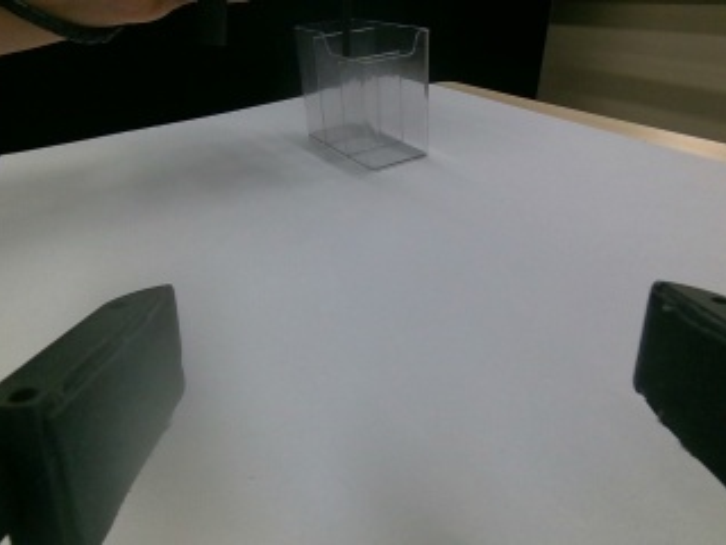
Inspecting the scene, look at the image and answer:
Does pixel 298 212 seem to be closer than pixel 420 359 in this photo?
No

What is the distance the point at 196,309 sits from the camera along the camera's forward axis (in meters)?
0.265

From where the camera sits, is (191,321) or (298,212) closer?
(191,321)

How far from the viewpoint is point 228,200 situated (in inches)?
15.00

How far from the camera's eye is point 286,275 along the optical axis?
283mm

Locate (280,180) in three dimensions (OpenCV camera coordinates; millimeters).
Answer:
(-68, -75, 404)

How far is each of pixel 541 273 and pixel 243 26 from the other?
0.947 m

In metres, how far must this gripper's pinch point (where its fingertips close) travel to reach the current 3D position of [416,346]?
0.116

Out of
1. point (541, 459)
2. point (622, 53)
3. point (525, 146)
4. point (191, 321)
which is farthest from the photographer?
point (622, 53)

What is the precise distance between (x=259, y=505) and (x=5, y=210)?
1.202 feet

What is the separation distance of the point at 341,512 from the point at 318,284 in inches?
5.30

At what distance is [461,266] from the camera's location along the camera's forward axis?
275 mm

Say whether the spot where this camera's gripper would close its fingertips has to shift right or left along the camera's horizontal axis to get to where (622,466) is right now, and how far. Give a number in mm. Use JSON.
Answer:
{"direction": "right", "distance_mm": 77}

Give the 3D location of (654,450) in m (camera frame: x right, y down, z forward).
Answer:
(0.099, 0.060, 0.166)

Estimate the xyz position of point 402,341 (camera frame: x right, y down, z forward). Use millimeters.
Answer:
(18, 32, 227)

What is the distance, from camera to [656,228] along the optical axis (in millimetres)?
290

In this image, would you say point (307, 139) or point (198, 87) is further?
point (198, 87)

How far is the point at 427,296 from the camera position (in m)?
0.254

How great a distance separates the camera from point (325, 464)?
17.6 centimetres

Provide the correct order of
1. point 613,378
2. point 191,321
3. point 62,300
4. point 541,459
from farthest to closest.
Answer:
1. point 62,300
2. point 191,321
3. point 613,378
4. point 541,459

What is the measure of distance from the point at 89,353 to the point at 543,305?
0.212 meters

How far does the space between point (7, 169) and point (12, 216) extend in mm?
136

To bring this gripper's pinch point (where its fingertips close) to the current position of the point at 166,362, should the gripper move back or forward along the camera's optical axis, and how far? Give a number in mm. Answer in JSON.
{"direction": "back", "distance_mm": 25}

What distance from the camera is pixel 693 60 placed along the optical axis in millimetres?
1265

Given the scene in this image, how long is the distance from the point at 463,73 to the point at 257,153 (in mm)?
950

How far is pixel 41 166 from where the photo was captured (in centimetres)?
47.9

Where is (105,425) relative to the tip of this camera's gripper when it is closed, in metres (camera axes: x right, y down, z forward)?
(-0.045, 0.015, -0.044)
